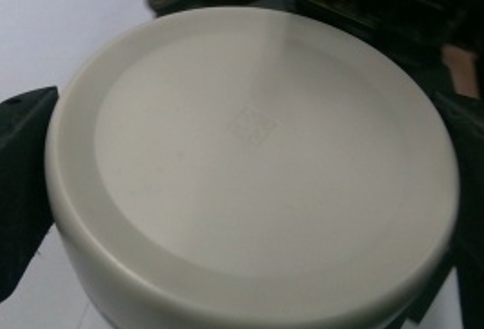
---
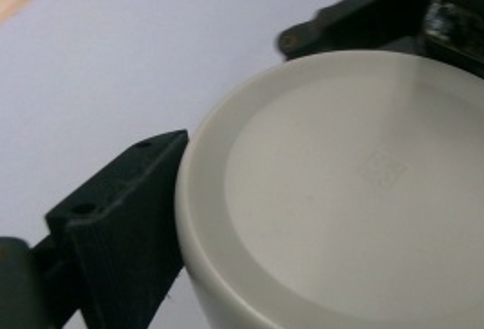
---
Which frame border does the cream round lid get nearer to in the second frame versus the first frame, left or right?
right
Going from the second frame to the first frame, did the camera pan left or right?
right
